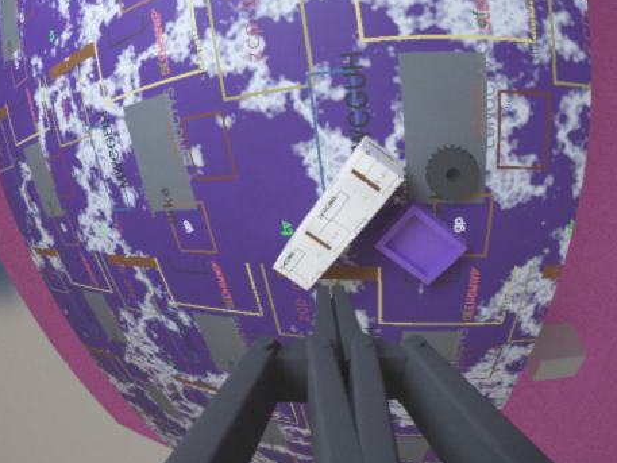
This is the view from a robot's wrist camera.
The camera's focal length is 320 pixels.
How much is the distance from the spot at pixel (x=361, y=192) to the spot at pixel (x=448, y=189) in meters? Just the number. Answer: 0.092
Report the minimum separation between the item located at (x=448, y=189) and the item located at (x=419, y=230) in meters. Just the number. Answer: 0.019
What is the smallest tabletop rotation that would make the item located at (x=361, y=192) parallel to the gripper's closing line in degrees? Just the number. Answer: 59
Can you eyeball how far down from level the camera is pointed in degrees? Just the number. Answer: 57
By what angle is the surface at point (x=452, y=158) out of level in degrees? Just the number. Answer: 1
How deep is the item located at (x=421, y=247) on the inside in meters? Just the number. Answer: 0.011
